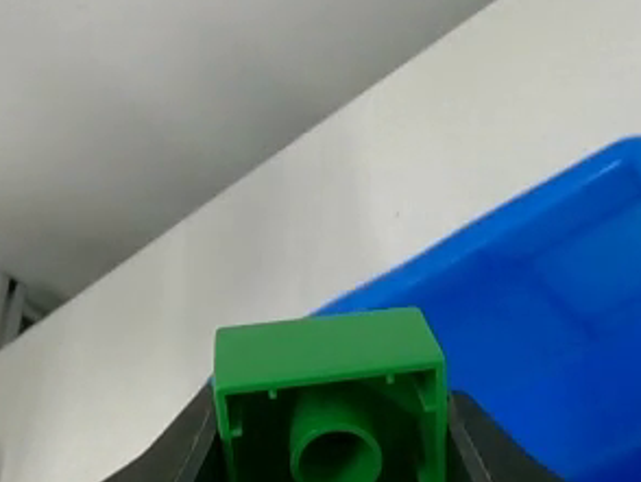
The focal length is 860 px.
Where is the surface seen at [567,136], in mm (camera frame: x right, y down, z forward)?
(121, -51, 417)

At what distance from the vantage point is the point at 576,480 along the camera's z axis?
249mm

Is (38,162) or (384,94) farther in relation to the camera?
(38,162)

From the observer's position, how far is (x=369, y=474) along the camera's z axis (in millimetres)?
125

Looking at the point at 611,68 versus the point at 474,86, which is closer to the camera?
the point at 611,68

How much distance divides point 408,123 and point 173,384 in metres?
0.208

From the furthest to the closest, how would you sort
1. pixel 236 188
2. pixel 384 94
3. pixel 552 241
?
pixel 236 188, pixel 384 94, pixel 552 241

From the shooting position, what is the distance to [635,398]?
0.311 m

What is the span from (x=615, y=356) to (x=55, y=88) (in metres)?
0.472

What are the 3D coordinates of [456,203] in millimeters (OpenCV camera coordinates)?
(70, -19, 441)

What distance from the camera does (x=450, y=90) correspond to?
49.9 centimetres

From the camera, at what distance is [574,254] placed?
0.976 feet

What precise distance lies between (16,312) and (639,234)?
596mm

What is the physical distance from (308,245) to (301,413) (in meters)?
0.380

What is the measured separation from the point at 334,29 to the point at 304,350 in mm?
527

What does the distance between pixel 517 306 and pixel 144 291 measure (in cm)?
34.1

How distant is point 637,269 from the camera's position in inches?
11.95

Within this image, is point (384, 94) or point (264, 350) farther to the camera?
point (384, 94)

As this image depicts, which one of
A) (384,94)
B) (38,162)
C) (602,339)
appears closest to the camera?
(602,339)

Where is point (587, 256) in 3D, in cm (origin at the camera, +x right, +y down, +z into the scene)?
(9.4, 0.5, 29.8)

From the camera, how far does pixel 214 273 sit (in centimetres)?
54.9

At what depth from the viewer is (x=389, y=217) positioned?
470 millimetres

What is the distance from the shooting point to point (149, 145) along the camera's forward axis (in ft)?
2.248
